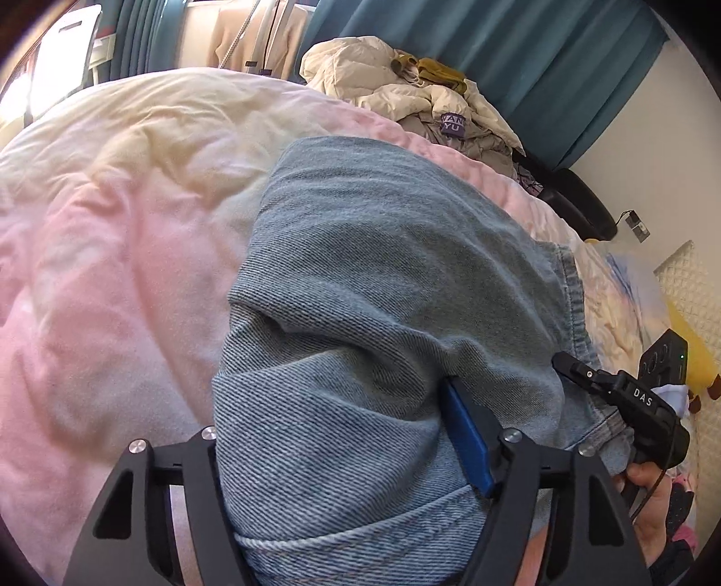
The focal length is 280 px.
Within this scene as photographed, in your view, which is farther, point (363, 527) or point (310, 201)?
point (310, 201)

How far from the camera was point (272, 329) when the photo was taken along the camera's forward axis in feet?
0.289

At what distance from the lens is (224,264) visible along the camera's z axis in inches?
5.85

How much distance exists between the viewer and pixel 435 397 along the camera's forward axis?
0.343 ft

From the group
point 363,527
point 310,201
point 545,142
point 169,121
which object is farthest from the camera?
point 545,142

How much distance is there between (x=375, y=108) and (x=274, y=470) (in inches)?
34.09

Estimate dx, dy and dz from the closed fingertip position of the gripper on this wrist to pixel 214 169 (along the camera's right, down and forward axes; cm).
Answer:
(-11.2, -14.1, 4.1)

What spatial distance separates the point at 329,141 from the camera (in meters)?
0.152

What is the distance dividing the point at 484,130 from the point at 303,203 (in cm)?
98.5

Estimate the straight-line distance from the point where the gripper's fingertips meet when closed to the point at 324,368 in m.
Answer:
0.052

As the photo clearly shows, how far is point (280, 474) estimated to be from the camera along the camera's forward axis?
0.061m

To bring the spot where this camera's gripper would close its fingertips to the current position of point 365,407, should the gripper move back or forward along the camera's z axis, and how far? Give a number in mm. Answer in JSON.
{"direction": "back", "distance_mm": 47}

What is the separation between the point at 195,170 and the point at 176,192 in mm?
26

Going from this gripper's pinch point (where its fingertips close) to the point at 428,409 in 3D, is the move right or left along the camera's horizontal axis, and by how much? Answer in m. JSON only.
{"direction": "right", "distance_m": 0.027}

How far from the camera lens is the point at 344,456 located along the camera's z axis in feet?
0.224

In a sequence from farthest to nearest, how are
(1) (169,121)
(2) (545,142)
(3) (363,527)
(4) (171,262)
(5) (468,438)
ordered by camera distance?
(2) (545,142) → (1) (169,121) → (4) (171,262) → (5) (468,438) → (3) (363,527)

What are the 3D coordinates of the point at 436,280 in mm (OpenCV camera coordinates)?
(33, -11, 113)

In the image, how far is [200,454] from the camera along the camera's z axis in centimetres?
6.3

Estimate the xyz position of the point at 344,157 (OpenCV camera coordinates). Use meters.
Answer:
(-0.009, -0.082, 0.135)

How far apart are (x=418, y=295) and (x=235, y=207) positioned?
0.141 meters

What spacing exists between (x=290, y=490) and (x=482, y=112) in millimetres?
1110

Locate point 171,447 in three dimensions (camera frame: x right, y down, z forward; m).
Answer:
(-0.062, 0.046, 0.066)

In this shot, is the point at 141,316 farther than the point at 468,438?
Yes

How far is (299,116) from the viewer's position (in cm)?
24.7

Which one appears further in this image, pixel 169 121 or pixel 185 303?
pixel 169 121

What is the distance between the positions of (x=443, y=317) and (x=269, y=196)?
9.9 centimetres

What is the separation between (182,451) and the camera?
0.208 feet
